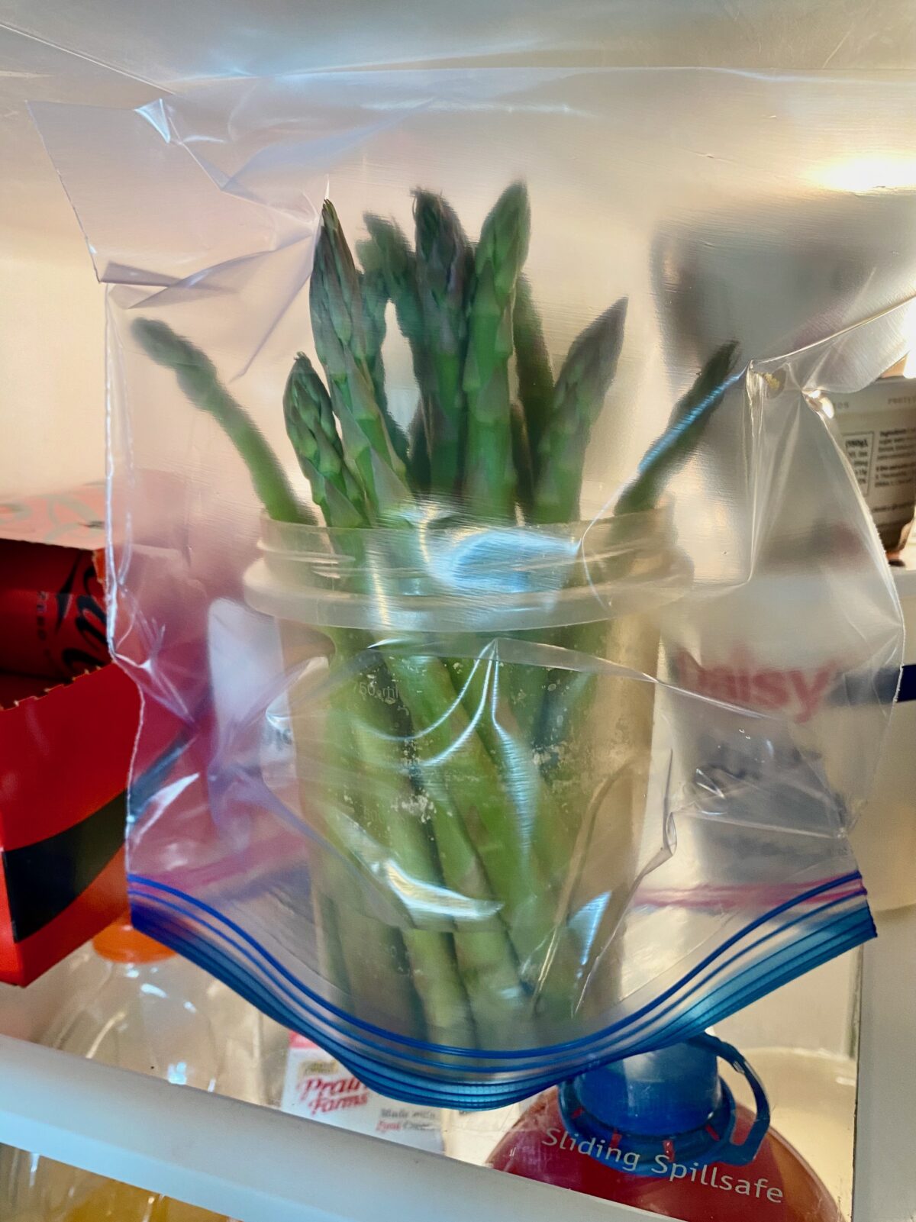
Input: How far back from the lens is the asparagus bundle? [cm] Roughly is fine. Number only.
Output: 30
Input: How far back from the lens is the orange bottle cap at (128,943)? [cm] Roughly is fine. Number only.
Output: 42
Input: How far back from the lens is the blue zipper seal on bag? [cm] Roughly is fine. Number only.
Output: 31
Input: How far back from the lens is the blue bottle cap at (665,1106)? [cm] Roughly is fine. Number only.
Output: 33
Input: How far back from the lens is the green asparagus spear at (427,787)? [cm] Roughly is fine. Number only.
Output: 30
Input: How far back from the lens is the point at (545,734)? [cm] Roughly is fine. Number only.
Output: 30
